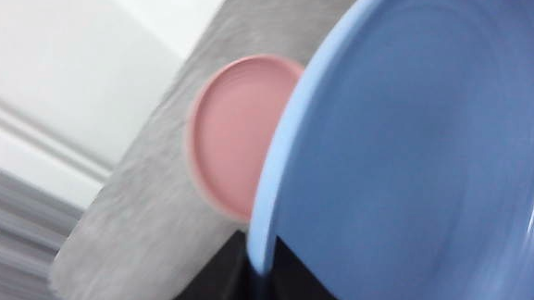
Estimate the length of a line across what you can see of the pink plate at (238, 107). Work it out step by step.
Actual size: about 17.4 cm
Edges: (207, 198), (259, 55)
Size in pixels = sqrt((259 - 207)^2 + (198 - 55)^2) = 152 px
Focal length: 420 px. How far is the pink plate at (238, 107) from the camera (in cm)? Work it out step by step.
Depth = focal length * actual size / size in pixels = 420 * 17.4 / 152 = 48.1 cm
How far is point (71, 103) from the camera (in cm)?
148.0
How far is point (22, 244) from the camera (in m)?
1.477
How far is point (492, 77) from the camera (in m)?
0.175
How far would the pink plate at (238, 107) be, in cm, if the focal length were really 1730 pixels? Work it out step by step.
Depth = focal length * actual size / size in pixels = 1730 * 17.4 / 152 = 198.0 cm
